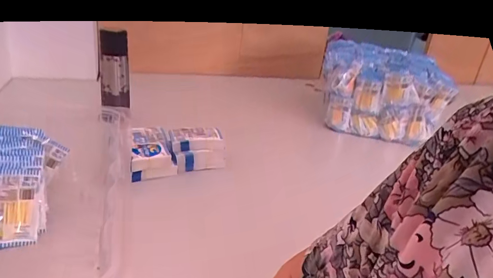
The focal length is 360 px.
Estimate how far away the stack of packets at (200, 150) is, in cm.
75.4
